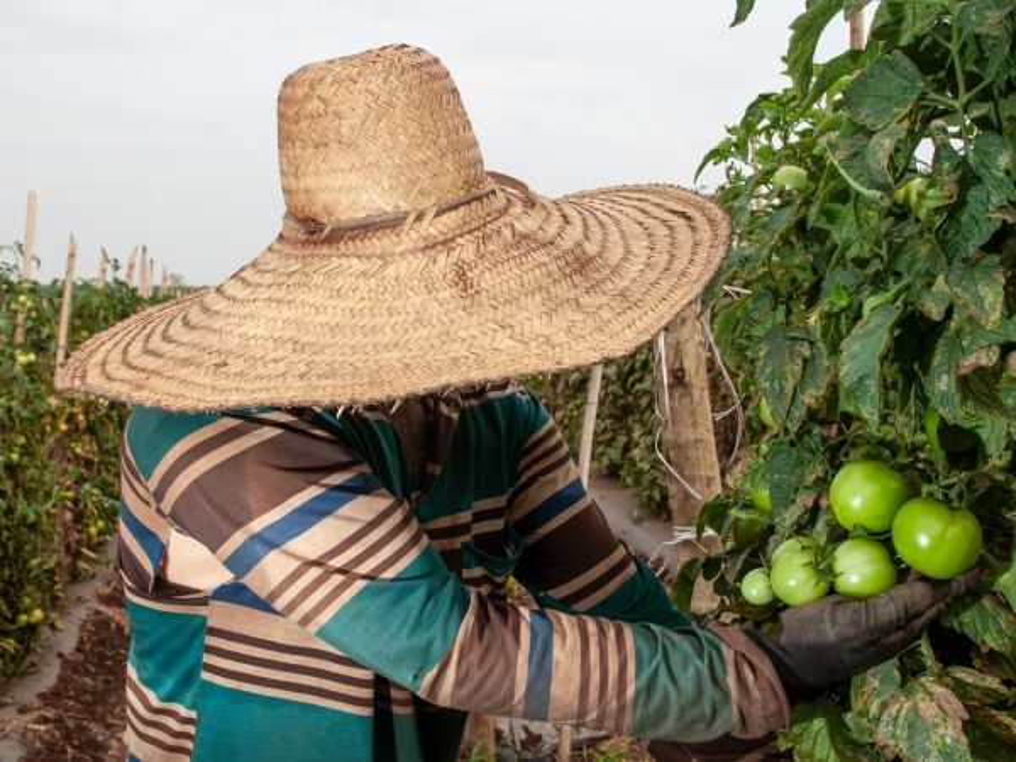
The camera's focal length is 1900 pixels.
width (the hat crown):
0.2 meters
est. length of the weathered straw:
0.6 meters
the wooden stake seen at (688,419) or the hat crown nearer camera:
The hat crown
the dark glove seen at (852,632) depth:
1.6 meters
